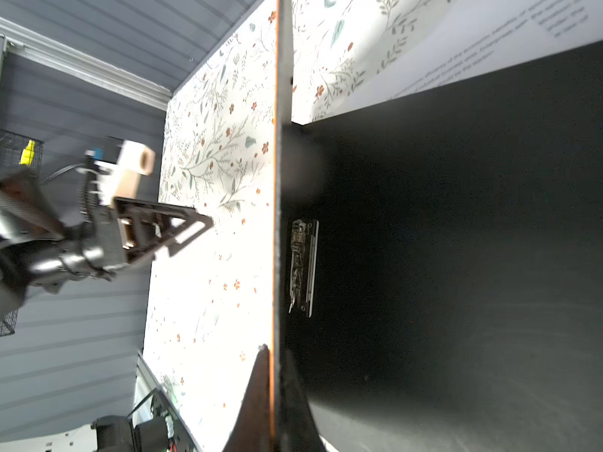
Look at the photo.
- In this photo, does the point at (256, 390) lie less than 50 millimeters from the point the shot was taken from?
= No
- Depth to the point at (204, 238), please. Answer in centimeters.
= 47.8
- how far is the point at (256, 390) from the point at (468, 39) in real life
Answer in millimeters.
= 258
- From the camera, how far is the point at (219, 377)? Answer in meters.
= 0.403
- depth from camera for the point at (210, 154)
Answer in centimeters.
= 49.1
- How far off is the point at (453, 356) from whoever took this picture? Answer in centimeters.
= 18.4
